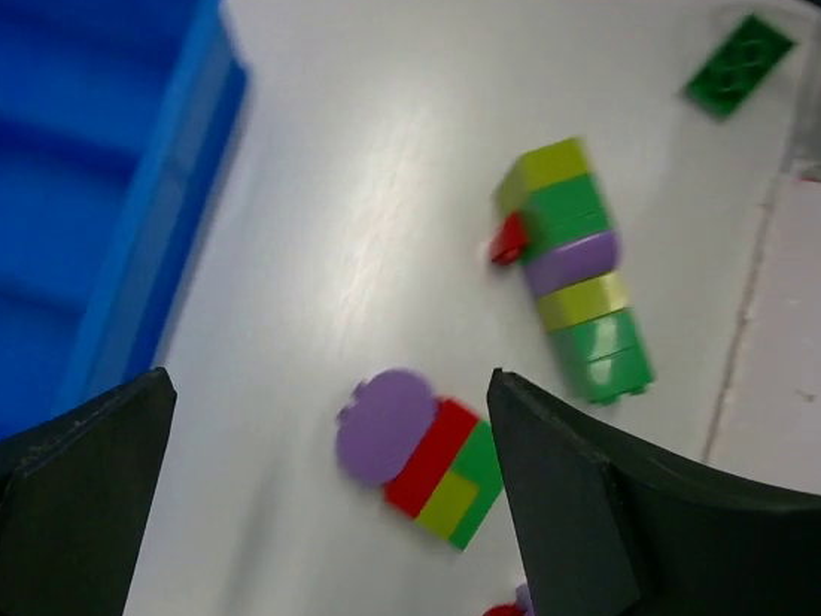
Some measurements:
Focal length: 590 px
**Dragging the bright blue plastic tray at (58,93) to the left in the image: away from the centre or toward the centre?
(A) away from the centre
(B) toward the centre**
(A) away from the centre

**Which side of the image centre is crowded by the green lego at (751,52), left or right?
(A) left
(B) right**
(B) right

